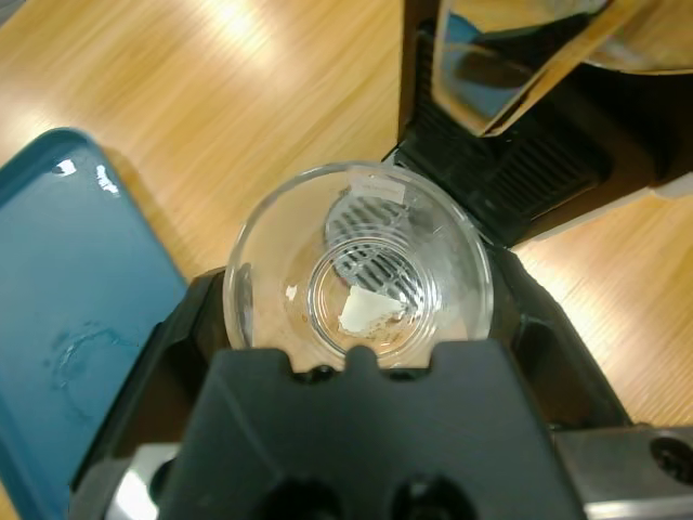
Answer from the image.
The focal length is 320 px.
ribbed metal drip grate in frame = true
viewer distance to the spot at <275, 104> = 0.21 m
